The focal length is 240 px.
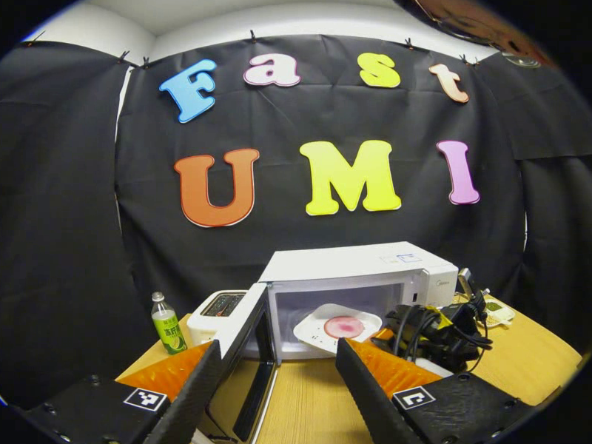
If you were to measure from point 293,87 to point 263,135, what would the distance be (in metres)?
0.266

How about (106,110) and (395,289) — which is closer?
(395,289)

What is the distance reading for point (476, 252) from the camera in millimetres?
784

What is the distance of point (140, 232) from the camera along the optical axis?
73.8 centimetres

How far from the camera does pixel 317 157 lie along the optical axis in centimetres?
80.9

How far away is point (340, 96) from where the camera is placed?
80.1 centimetres

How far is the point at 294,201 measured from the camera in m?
0.808

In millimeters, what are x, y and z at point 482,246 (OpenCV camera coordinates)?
(802, 99, 780)

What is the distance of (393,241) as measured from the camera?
0.804 m

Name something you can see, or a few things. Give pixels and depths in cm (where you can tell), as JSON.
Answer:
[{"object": "counter", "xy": [308, 428]}, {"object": "green bottle", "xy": [169, 325], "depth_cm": 45.0}, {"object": "open door", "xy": [246, 340], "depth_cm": 27.9}]

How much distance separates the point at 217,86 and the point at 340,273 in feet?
2.950

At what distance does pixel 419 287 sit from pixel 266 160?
652 millimetres

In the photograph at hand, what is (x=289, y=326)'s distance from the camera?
51.4 cm

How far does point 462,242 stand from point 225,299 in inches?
35.39

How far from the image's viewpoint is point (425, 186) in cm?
79.3

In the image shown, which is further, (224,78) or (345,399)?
(224,78)

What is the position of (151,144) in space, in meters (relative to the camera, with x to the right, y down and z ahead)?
(-0.545, -0.350, 0.740)

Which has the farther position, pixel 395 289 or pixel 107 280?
pixel 107 280
